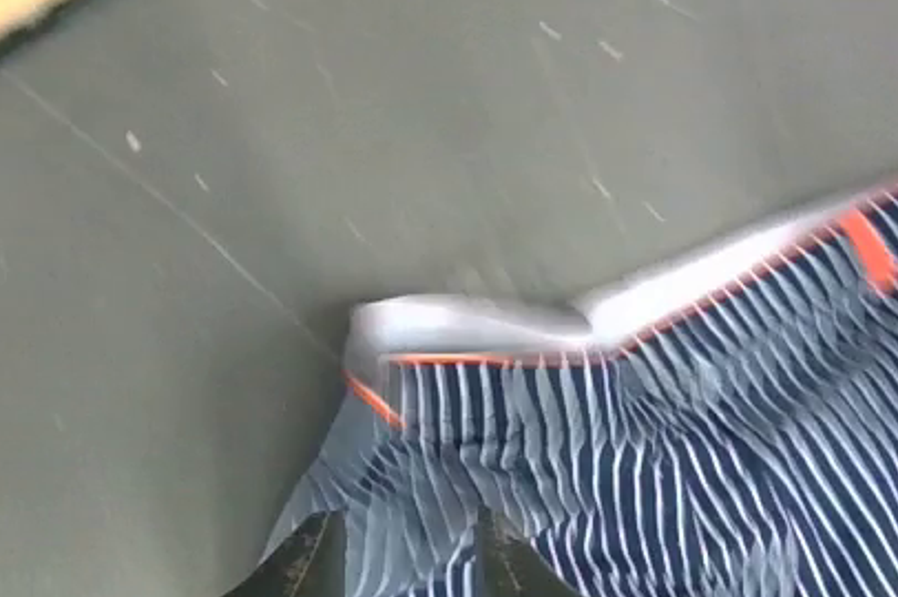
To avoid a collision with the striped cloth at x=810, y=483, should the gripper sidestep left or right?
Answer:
left
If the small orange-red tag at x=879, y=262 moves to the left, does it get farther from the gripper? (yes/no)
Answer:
No
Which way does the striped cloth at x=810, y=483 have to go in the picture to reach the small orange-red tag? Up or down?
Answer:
up
